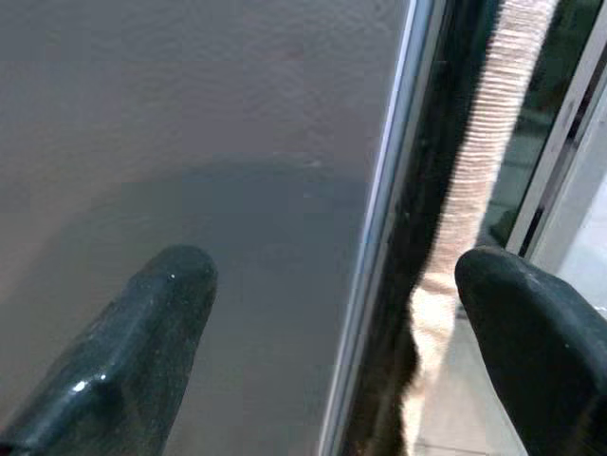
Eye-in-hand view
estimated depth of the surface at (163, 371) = 3 inches
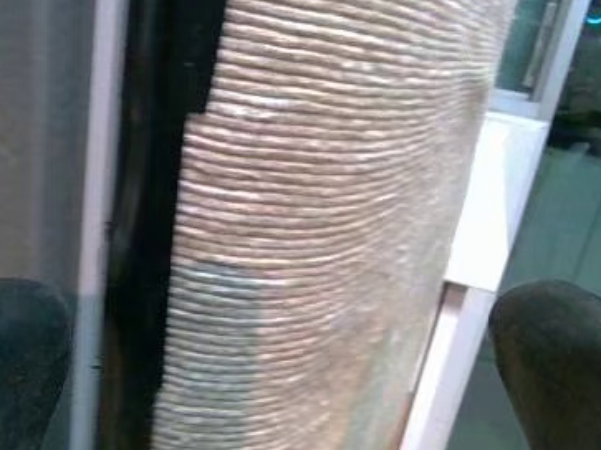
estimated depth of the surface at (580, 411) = 3 inches
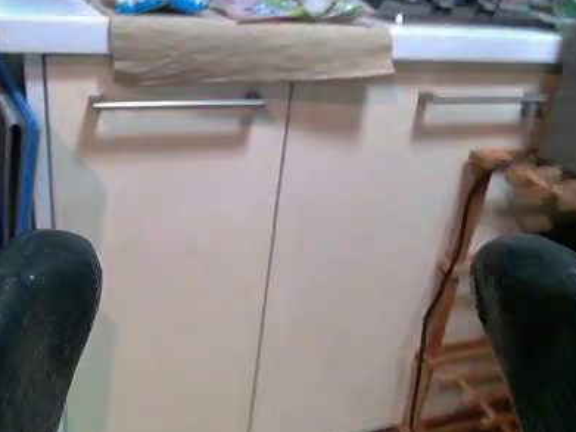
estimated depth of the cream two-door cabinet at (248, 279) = 32 inches
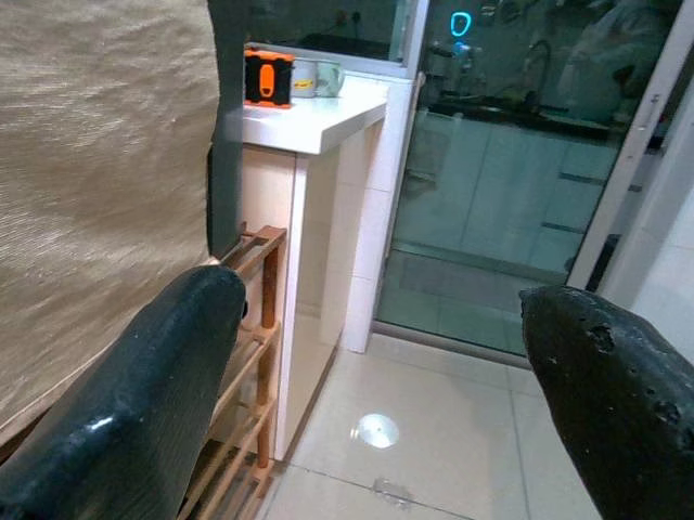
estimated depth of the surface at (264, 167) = 25 inches
